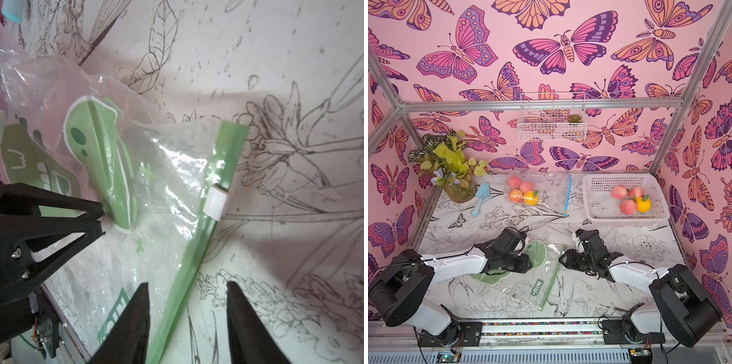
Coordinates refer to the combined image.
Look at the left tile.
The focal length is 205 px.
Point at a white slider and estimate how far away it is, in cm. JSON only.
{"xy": [215, 204], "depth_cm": 9.9}
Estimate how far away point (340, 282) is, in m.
0.088
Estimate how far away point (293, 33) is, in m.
0.094
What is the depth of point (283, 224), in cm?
10.2
